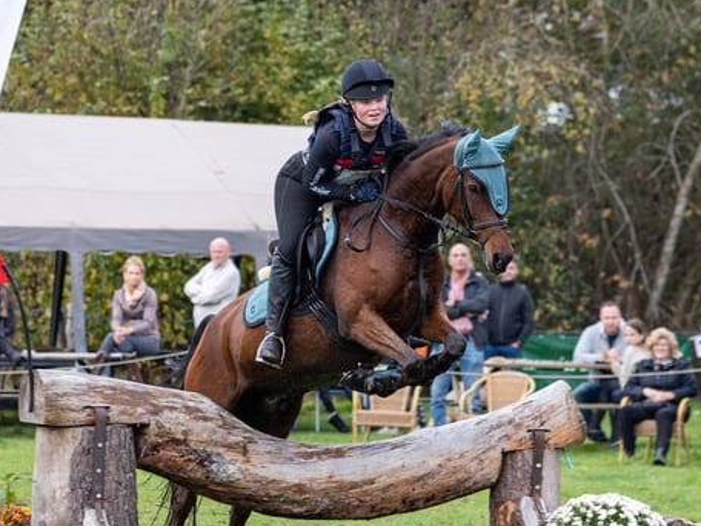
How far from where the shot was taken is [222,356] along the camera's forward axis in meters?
17.5

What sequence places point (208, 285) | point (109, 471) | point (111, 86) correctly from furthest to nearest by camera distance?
point (111, 86), point (208, 285), point (109, 471)

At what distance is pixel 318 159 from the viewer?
632 inches

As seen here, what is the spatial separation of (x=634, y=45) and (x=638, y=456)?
13.3 meters

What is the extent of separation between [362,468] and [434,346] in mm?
839

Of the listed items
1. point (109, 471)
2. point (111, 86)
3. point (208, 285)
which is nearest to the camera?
point (109, 471)

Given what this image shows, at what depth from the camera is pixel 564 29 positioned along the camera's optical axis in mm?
43478

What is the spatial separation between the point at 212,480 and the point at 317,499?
21.1 inches

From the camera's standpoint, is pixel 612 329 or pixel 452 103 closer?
pixel 612 329

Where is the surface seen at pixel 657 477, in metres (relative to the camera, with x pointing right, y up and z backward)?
(2.46, -1.72, -26.56)

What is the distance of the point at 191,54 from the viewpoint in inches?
1666

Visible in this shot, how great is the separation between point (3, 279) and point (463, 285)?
1581cm

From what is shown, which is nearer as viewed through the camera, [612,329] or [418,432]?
[418,432]

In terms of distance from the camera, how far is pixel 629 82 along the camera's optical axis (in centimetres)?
4328

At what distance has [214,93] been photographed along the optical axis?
4276cm

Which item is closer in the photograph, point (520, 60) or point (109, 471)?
point (109, 471)

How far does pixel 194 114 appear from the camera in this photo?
142 feet

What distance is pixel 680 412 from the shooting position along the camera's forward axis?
28918mm

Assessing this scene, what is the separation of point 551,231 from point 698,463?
14.9 metres

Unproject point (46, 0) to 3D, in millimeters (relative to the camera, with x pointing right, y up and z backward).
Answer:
(-4009, 3461, -43871)

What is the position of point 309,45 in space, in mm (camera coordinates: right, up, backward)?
(-529, 2827, -43159)

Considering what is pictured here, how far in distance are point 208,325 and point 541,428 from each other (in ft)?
8.35

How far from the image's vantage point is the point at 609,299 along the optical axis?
44.6 m
